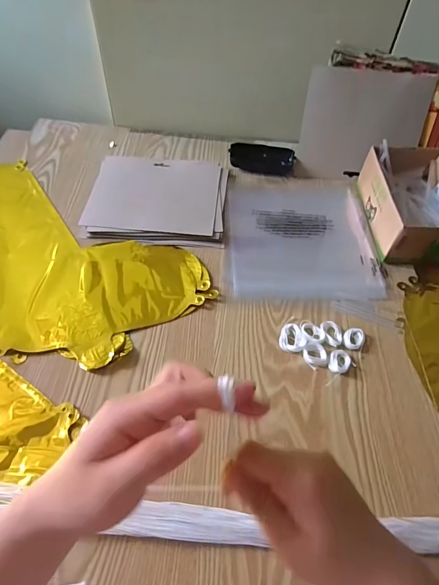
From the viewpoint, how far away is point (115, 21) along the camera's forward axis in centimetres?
58.6

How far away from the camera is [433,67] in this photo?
0.595 metres

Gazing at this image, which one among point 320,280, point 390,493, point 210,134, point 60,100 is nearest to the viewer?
point 390,493

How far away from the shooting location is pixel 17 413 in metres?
0.383

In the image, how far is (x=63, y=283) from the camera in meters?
0.494

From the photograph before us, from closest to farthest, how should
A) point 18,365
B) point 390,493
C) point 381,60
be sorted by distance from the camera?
point 390,493, point 18,365, point 381,60

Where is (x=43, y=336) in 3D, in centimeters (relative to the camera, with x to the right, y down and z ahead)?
(-20.5, 5.1, 44.0)

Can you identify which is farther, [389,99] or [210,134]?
[210,134]

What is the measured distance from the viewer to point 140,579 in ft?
1.026

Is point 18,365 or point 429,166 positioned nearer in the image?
point 18,365

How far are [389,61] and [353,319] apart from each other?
0.419m

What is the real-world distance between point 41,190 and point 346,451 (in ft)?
1.878

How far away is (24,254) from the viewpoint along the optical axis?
519 mm

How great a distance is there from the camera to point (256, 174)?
657 mm

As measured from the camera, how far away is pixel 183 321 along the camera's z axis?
46.8cm

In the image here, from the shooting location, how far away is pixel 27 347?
432 mm

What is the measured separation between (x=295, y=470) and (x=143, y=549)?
7.73 inches

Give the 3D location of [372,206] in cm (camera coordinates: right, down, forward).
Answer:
(23.4, -13.1, 57.8)

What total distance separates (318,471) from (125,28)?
674 mm

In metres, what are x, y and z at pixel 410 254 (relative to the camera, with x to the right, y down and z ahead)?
(0.264, -0.053, 0.521)

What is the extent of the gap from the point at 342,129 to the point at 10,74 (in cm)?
92.5

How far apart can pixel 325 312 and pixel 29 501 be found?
378 millimetres

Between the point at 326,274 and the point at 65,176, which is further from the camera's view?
the point at 65,176
